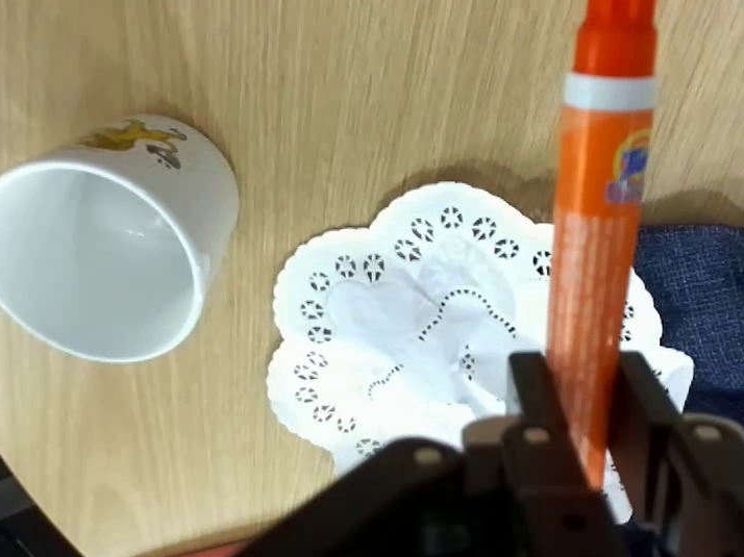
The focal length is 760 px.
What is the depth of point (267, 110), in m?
0.367
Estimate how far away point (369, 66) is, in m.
0.350
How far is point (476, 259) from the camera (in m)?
0.394
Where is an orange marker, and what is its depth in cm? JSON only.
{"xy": [604, 186], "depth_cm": 14.7}
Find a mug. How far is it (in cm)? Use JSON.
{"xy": [102, 243], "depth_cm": 38.5}
